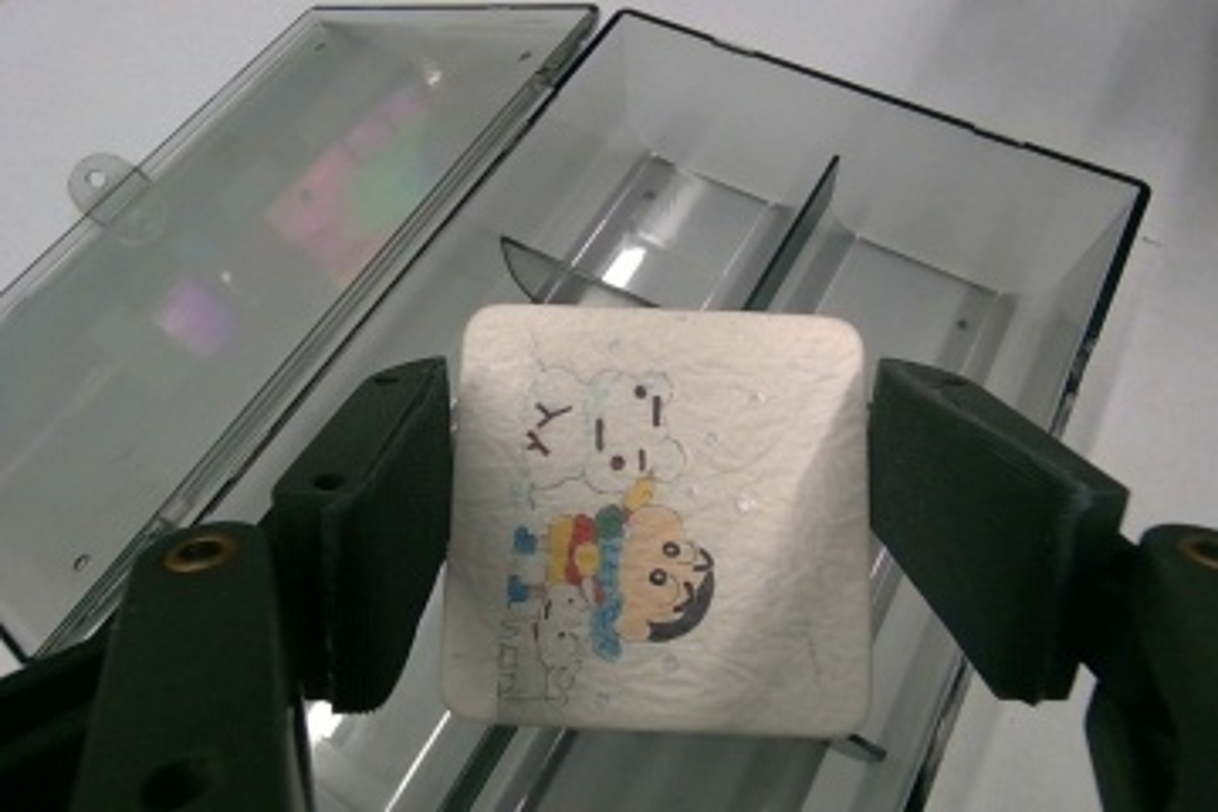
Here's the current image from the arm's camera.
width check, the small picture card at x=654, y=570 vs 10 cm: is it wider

No.

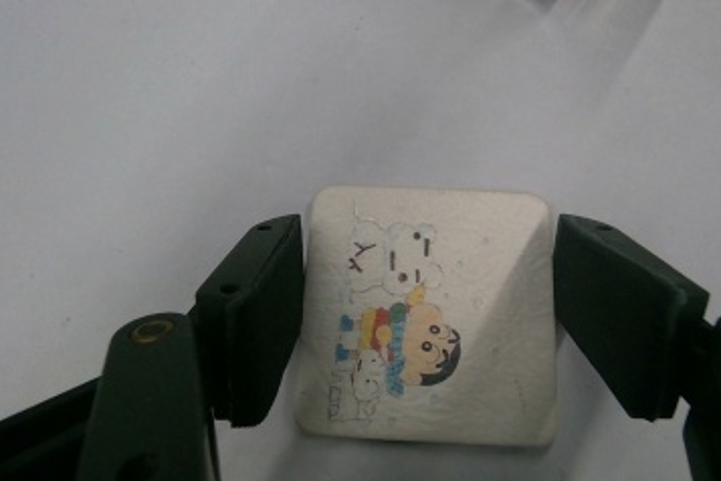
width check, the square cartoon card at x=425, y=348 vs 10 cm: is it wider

No.

